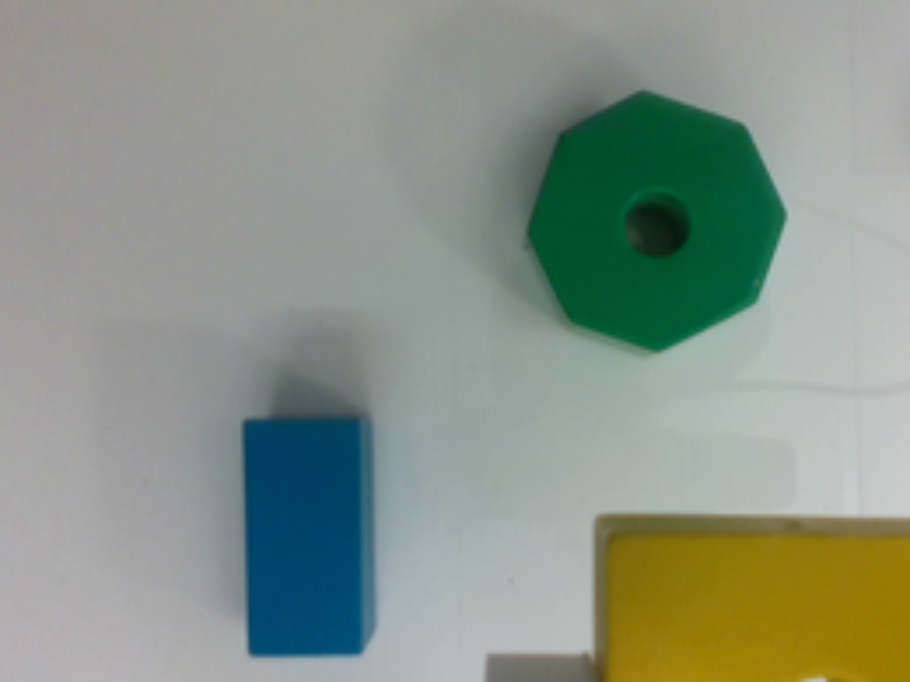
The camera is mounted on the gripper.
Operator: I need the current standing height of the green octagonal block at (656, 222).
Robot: about 0.03 meters
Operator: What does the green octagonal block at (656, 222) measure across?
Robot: about 0.06 meters
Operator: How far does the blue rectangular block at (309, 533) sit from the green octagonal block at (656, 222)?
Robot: about 0.12 meters
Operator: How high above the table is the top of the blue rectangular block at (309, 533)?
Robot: about 0.03 meters
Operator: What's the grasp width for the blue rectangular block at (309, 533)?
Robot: about 0.03 meters
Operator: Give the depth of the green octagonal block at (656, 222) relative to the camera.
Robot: about 0.29 meters
